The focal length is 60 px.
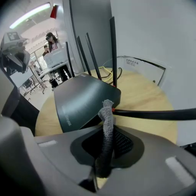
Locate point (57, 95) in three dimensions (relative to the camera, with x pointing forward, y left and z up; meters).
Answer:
(0.204, 0.154, 0.010)

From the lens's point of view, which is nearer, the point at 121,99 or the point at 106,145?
the point at 106,145

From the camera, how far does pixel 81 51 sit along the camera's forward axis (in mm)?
220

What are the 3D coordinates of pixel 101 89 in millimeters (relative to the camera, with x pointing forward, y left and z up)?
(168, -10, 25)

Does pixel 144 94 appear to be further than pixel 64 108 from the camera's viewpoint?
Yes

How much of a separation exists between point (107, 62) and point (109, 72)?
0.375m

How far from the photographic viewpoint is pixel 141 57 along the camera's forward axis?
0.236m

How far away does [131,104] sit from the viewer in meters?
0.161

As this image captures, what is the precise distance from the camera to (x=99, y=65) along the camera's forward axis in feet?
1.846

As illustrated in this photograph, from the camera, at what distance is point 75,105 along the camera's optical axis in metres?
0.145

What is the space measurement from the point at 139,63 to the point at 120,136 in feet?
1.247

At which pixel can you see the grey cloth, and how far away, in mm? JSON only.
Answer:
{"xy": [107, 126], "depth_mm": 92}

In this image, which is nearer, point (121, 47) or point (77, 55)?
point (121, 47)

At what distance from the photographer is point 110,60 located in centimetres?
59.9

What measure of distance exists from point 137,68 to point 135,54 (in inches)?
3.63

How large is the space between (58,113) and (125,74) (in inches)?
14.17

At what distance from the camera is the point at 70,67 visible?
0.266 metres

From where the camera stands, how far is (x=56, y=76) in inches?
110.84
